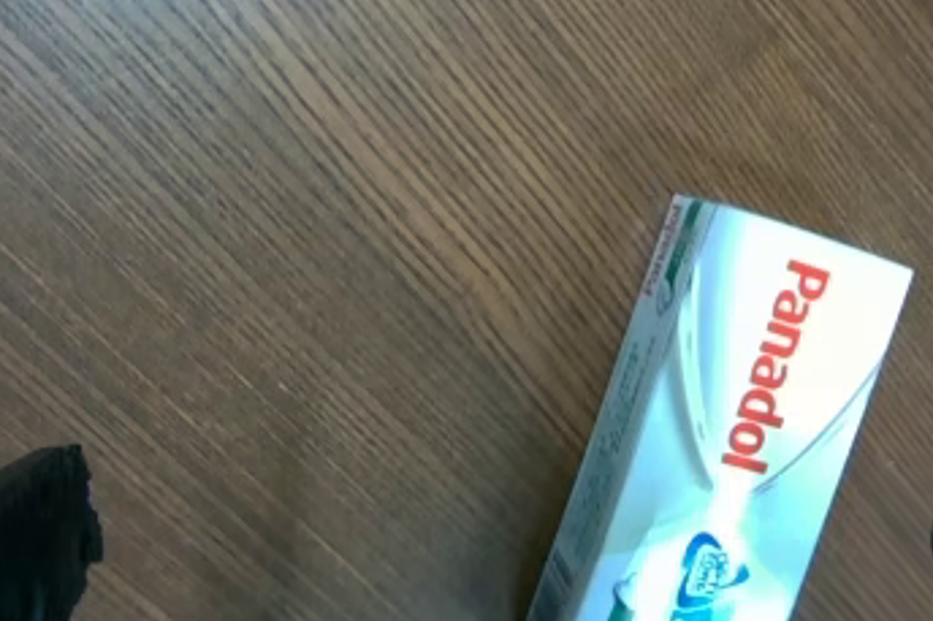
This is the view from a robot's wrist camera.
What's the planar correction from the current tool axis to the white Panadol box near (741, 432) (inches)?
right: 1.9 inches, down: 2.4 inches

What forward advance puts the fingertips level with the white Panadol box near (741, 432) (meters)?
about 0.077 meters

